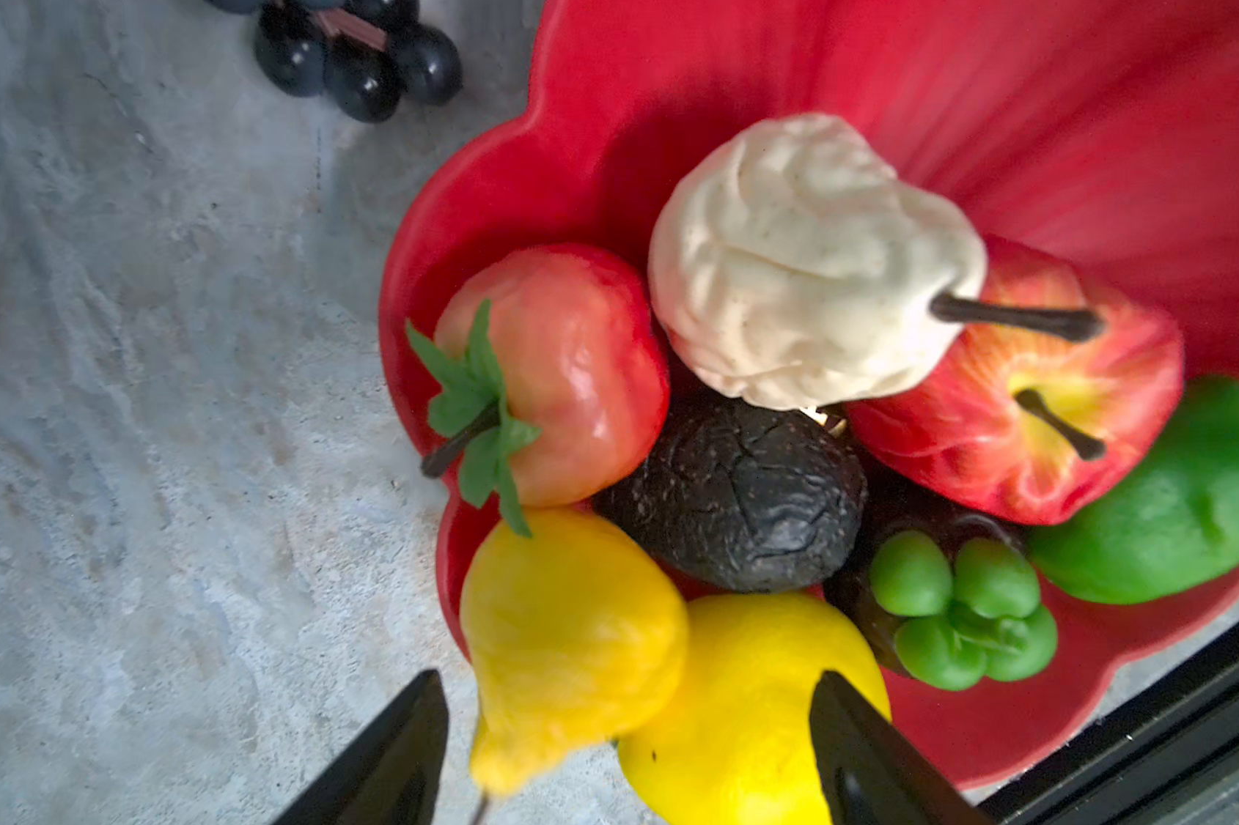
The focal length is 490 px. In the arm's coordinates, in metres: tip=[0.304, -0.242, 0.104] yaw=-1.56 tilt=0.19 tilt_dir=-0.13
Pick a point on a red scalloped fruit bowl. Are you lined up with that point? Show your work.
Red scalloped fruit bowl: pixel (1089, 97)
Going straight down, the gripper lands at: (627, 629)
Error right in the picture ≈ 0.123 m
Error up in the picture ≈ 0.112 m
Picture right, in the arm's axes = (cos(yaw), sin(yaw)) = (cos(-1.56), sin(-1.56)) = (0.011, -1.000)
Picture up, in the arm's axes = (-sin(yaw), cos(yaw)) = (1.000, 0.011)
Move = error right * picture right + error up * picture up = 0.123 * (0.011, -1.000) + 0.112 * (1.000, 0.011) = (0.113, -0.122) m
Goal = tip + move = (0.304, -0.242) + (0.113, -0.122) = (0.417, -0.364) m
Length of the move = sqrt(0.113^2 + (-0.122)^2) = 0.166 m
Lined up (within 0.02 m)? 0.166 >= 0.02, so no
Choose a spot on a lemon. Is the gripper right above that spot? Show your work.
Lemon: pixel (572, 607)
Going straight down, the gripper lands at: (627, 629)
Error right in the picture ≈ -0.012 m
Error up in the picture ≈ 0.006 m
Picture right, in the arm's axes = (cos(yaw), sin(yaw)) = (cos(-1.56), sin(-1.56)) = (0.011, -1.000)
Picture up, in the arm's axes = (-sin(yaw), cos(yaw)) = (1.000, 0.011)
Move = error right * picture right + error up * picture up = -0.012 * (0.011, -1.000) + 0.006 * (1.000, 0.011) = (0.006, 0.012) m
Goal = tip + move = (0.304, -0.242) + (0.006, 0.012) = (0.310, -0.230) m
Length of the move = sqrt(0.006^2 + 0.012^2) = 0.013 m
Lined up (within 0.02 m)? 0.013 < 0.02, so yes
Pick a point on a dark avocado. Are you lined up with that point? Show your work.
Dark avocado: pixel (743, 497)
Going straight down, the gripper lands at: (627, 629)
Error right in the picture ≈ 0.031 m
Error up in the picture ≈ 0.017 m
Picture right, in the arm's axes = (cos(yaw), sin(yaw)) = (cos(-1.56), sin(-1.56)) = (0.011, -1.000)
Picture up, in the arm's axes = (-sin(yaw), cos(yaw)) = (1.000, 0.011)
Move = error right * picture right + error up * picture up = 0.031 * (0.011, -1.000) + 0.017 * (1.000, 0.011) = (0.017, -0.031) m
Goal = tip + move = (0.304, -0.242) + (0.017, -0.031) = (0.321, -0.273) m
Length of the move = sqrt(0.017^2 + (-0.031)^2) = 0.035 m
Lined up (within 0.02 m)? 0.035 >= 0.02, so no
